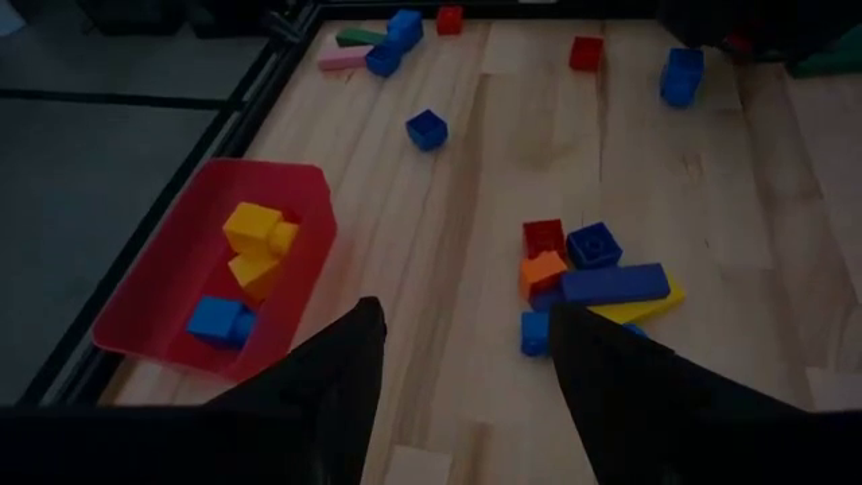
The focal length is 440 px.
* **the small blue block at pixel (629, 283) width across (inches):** 1.1
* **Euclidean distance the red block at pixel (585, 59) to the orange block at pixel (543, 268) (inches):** 11.5
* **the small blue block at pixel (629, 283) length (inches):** 3.0
